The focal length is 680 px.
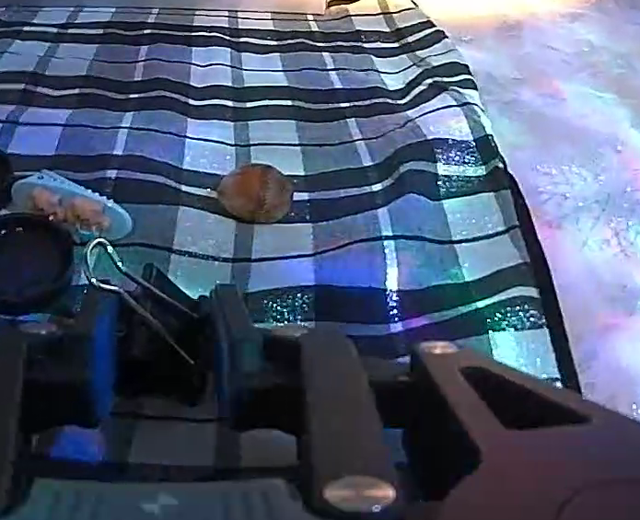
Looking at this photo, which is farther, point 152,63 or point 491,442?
point 152,63

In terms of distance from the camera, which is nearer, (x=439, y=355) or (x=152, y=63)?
(x=439, y=355)

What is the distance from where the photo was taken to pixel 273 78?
288 mm

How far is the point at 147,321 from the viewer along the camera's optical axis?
130 mm

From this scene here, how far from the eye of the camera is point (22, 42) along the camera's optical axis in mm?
288

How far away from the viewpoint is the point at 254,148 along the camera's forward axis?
0.811ft

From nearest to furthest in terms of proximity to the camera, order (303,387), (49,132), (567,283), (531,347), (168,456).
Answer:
(303,387) → (168,456) → (531,347) → (567,283) → (49,132)

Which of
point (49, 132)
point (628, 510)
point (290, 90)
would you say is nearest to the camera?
point (628, 510)

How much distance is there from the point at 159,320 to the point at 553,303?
11.0cm

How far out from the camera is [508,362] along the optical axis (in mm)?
171

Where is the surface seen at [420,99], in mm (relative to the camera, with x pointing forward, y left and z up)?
(269, -41, 62)

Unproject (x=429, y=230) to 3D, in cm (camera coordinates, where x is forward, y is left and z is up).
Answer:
(21.3, -3.4, 0.8)

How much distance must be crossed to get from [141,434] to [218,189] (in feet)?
0.34

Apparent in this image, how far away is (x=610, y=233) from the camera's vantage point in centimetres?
22.7

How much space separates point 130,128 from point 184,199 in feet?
0.15

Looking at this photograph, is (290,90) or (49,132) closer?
(49,132)

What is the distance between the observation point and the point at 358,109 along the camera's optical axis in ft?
0.89

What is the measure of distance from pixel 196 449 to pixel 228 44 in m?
0.21

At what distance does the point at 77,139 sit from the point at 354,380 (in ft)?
0.60

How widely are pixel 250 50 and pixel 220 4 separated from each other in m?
0.05

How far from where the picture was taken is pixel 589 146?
26.9 centimetres

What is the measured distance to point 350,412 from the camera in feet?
0.26

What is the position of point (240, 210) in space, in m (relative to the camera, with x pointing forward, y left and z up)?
(0.214, 0.025, 0.016)
